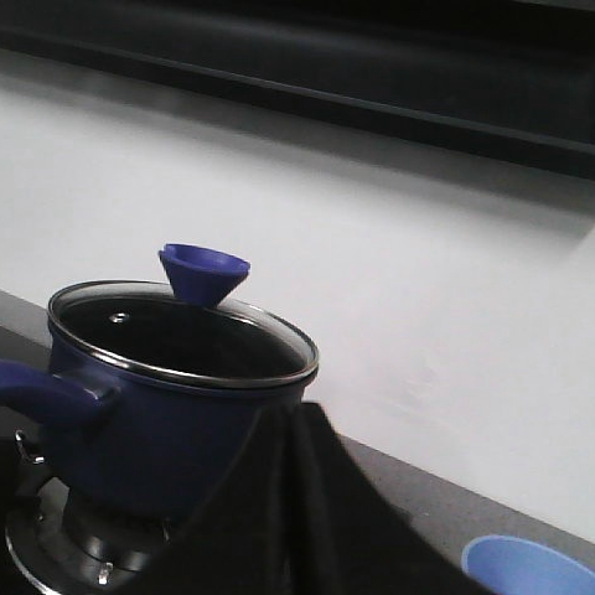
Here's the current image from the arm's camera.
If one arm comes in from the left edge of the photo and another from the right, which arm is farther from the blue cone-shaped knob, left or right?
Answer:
right
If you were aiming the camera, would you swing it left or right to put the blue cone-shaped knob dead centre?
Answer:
left
